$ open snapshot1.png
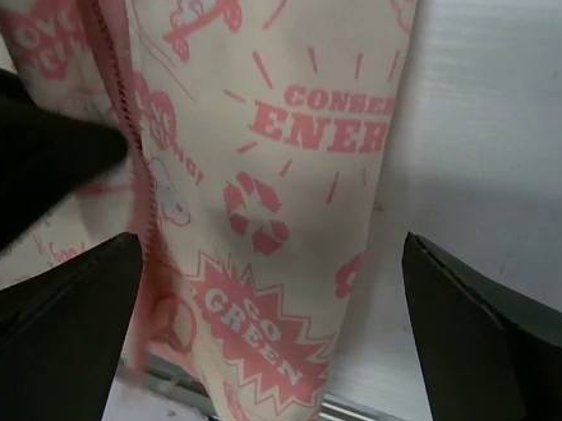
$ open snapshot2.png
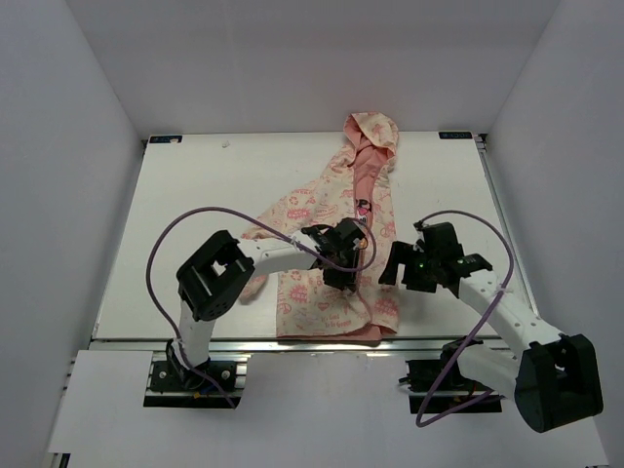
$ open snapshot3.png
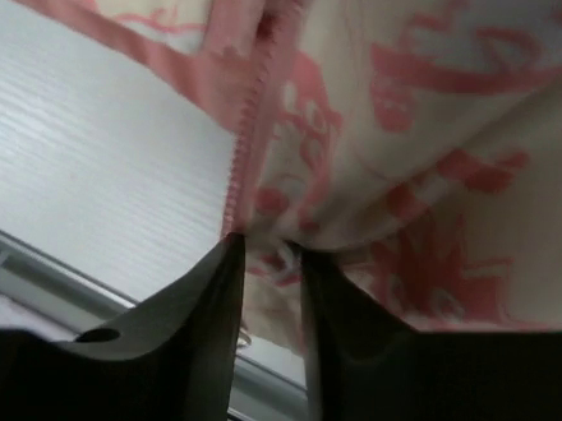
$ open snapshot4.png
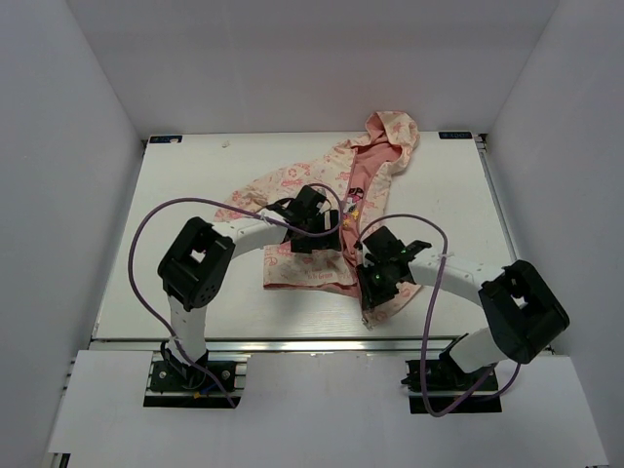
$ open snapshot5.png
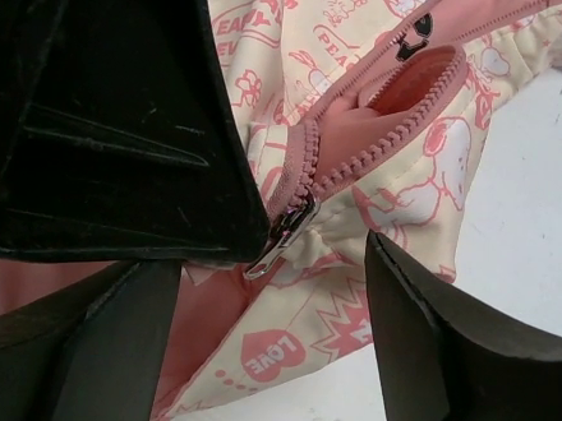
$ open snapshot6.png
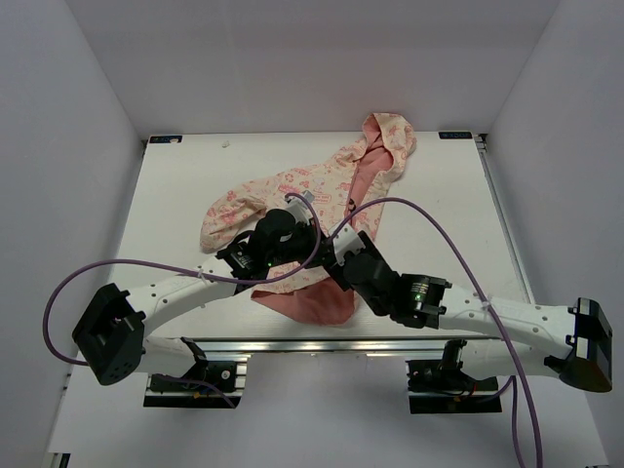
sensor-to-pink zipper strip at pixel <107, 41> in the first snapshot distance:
0.18 meters
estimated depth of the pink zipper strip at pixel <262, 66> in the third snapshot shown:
0.11 meters
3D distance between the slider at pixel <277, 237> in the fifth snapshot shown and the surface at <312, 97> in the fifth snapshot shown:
0.20 meters
